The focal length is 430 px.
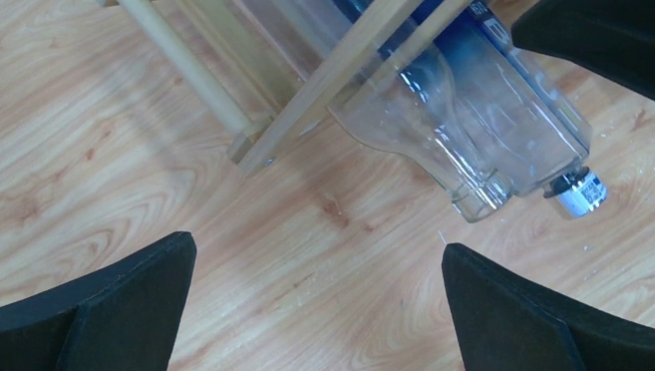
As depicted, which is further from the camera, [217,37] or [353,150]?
[353,150]

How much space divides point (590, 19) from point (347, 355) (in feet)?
0.953

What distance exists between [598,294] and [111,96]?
44.9 cm

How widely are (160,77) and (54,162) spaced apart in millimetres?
113

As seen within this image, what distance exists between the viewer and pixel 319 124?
14.49 inches

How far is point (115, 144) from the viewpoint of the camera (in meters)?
0.357

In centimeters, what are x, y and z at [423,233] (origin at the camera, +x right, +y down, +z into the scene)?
(8.1, 4.1, 36.6)

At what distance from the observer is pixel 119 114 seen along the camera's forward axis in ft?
1.178

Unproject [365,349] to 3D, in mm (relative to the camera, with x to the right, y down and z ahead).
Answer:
(31, 136, 355)

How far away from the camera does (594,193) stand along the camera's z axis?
28.6 cm

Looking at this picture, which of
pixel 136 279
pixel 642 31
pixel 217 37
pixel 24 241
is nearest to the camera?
pixel 136 279

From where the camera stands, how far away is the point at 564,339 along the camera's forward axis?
7.5 centimetres

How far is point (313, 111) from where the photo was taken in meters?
0.182

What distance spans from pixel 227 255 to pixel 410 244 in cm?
15.3

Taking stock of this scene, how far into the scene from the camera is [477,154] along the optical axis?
0.741 ft

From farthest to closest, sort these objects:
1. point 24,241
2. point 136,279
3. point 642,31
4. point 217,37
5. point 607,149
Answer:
point 607,149 > point 24,241 > point 217,37 > point 642,31 > point 136,279

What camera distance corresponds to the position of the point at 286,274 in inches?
14.04

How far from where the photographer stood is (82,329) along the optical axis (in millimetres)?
79

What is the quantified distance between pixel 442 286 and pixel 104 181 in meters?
0.297

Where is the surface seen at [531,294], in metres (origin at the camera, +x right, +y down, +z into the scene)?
(0.045, 0.024, 0.096)

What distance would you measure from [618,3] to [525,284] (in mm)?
117

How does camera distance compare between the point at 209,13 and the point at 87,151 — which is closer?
the point at 209,13

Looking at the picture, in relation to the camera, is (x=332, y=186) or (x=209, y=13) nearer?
(x=209, y=13)
